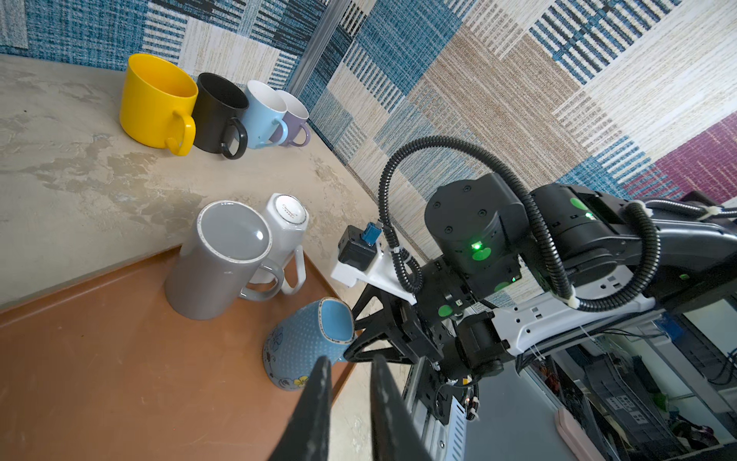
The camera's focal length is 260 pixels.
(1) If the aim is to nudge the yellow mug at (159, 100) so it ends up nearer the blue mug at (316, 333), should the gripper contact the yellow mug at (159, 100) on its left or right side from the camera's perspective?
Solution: left
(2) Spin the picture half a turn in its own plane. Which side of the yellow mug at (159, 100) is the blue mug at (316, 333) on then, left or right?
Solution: left
